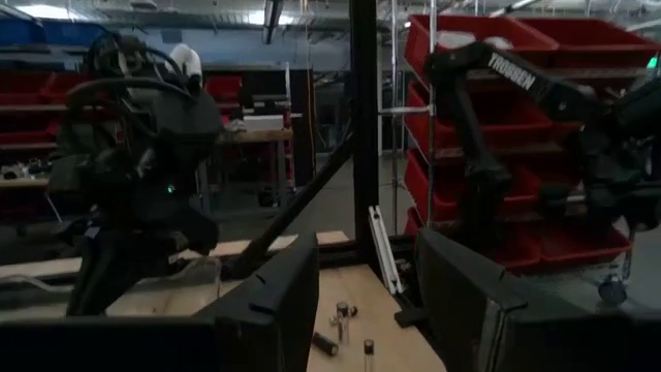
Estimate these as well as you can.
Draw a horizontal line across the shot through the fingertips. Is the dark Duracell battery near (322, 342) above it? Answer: no
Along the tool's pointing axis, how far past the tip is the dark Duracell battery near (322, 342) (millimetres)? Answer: 211 millimetres
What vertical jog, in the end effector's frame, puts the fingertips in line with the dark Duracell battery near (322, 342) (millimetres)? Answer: 249 millimetres down
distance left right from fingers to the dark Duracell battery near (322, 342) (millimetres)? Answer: 23 millimetres to the left
